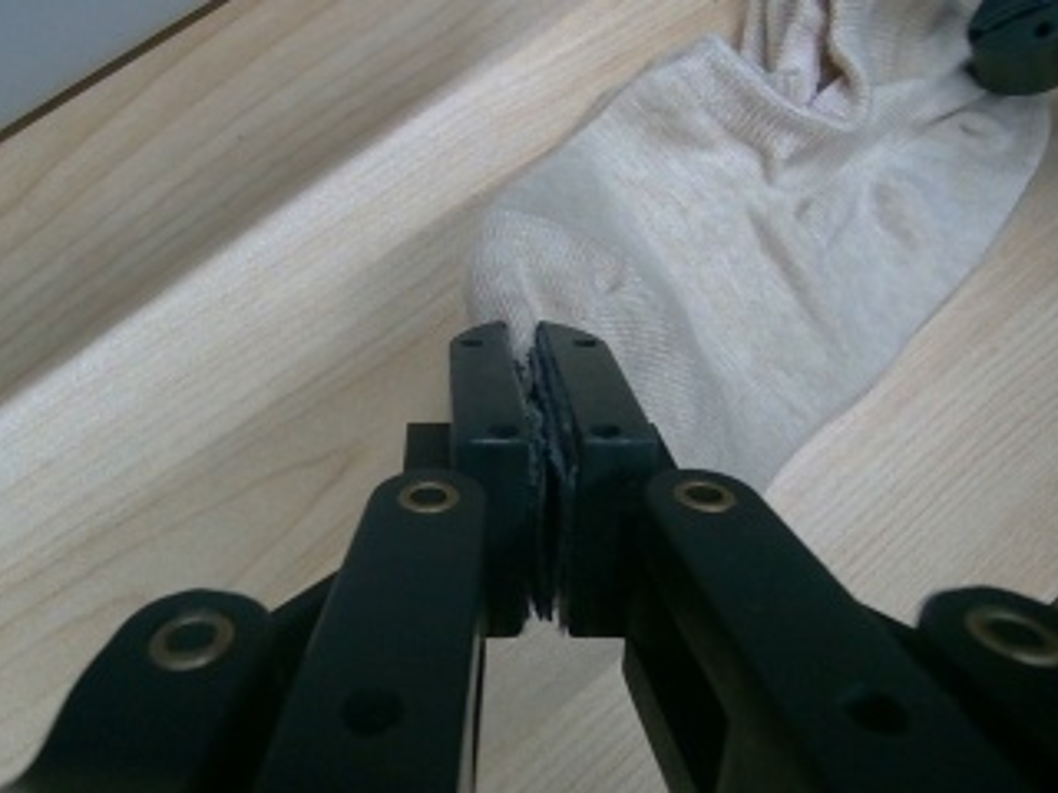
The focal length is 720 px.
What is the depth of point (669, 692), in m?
0.074
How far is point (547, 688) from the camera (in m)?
0.146
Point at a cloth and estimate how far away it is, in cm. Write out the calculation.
Pixel: (755, 223)
Edges: (640, 77), (901, 349)
Apparent size = √((901 − 640)² + (349 − 77)²) = 377 px
True size ≈ 8.7 cm
Depth = focal length × true size ÷ apparent size = 720 × 8.7 ÷ 377 = 16.6 cm
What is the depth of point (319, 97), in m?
0.157
